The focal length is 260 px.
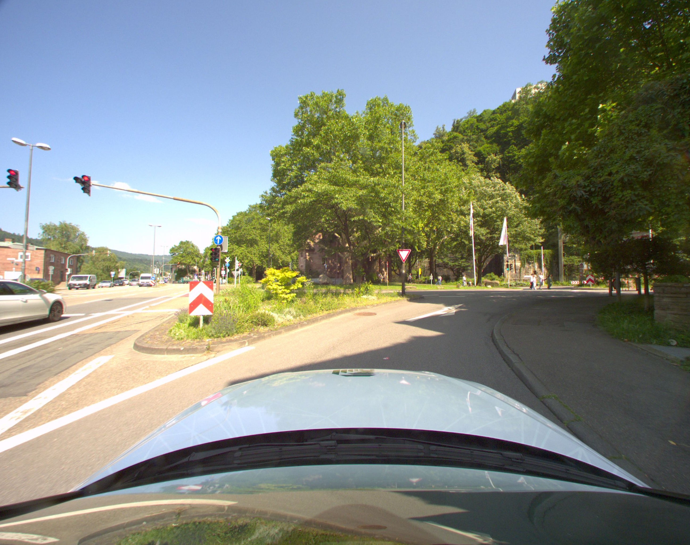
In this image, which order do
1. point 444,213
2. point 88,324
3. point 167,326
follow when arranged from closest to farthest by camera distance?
point 167,326 < point 88,324 < point 444,213

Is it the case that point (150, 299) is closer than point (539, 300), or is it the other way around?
point (539, 300)

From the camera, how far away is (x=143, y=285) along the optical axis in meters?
49.7

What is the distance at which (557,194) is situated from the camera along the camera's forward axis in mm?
6304

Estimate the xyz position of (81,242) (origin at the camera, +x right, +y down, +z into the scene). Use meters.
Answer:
(-66.23, -7.00, 63.67)

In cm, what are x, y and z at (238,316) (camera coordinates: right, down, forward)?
(-283, 113, 658)

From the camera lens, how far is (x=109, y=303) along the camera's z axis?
588 inches

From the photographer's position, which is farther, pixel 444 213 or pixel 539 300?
pixel 444 213

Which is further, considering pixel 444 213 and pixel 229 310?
pixel 444 213

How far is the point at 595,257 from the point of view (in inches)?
298

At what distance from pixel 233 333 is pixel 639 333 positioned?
8.05 m

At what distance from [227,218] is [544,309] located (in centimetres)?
7086

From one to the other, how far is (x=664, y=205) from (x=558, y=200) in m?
1.59

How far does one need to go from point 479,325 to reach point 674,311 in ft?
11.4

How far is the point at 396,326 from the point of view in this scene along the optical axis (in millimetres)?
7377

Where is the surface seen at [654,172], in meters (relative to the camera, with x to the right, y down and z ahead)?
(5.67, -1.80, 4.80)

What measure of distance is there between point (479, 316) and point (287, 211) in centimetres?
863

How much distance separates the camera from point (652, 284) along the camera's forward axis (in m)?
4.90

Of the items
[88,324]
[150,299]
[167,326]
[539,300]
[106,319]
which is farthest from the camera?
[150,299]

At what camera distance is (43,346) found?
5.63 meters

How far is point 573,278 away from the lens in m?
63.9

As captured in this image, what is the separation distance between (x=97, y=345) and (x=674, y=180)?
39.4ft

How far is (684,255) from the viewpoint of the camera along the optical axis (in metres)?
6.19
